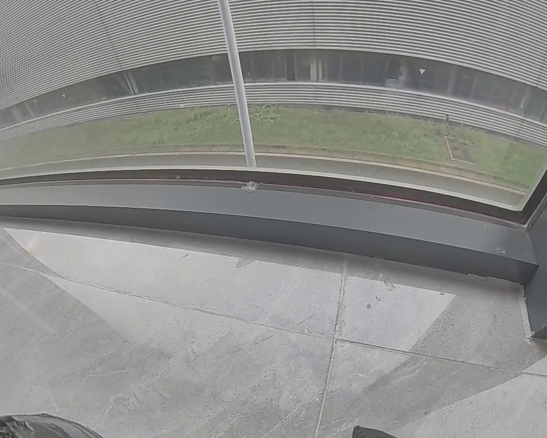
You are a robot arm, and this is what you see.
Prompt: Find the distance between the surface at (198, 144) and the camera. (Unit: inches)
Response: 17.4

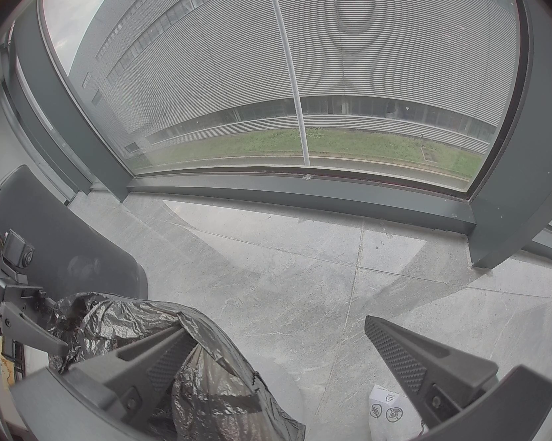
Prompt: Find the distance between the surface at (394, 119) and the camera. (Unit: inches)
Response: 10.3

